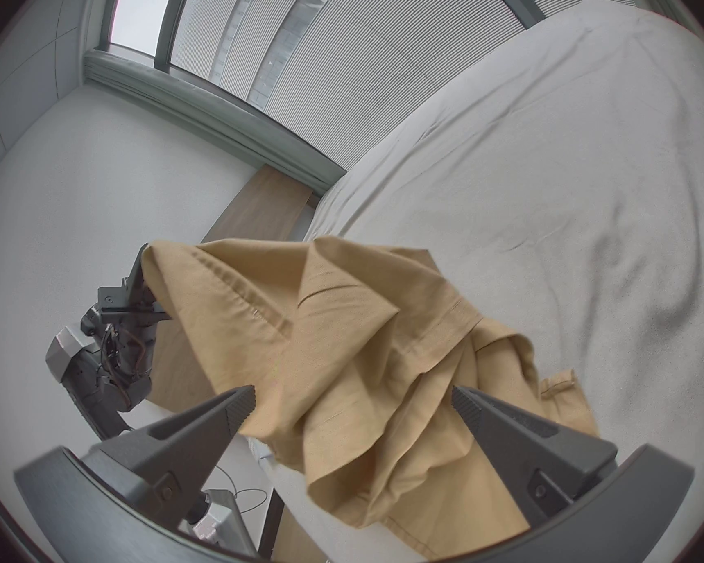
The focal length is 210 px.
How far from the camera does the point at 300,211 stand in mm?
1309

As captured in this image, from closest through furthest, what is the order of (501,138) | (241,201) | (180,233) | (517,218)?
(517,218), (501,138), (180,233), (241,201)

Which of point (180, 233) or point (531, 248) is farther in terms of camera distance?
point (180, 233)

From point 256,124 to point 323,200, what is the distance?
0.634 m

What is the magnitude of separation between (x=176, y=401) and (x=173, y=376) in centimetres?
11.0

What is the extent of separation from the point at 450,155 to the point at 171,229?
1255 mm

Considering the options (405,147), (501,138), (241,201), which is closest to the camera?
(501,138)

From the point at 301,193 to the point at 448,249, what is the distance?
1288mm

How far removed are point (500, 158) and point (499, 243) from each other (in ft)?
0.568

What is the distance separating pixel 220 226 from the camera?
3.314 feet

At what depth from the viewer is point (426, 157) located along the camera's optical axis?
47.4 cm

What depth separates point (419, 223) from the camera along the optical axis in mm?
381

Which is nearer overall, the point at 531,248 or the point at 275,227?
the point at 531,248

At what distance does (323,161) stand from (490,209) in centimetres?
122.9

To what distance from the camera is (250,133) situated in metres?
1.048

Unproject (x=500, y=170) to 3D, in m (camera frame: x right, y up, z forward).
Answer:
(0.229, 0.172, 0.263)

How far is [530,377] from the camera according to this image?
12.3 centimetres

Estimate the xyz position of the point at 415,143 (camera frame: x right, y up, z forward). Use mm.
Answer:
(201, 434, 581)

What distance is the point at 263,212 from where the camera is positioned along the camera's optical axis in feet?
3.842

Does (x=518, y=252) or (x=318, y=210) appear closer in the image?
(x=518, y=252)

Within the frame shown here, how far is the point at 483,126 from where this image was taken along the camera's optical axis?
1.103ft

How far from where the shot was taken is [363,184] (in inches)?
31.48

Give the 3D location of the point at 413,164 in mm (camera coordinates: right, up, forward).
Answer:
(166, 314, 516)
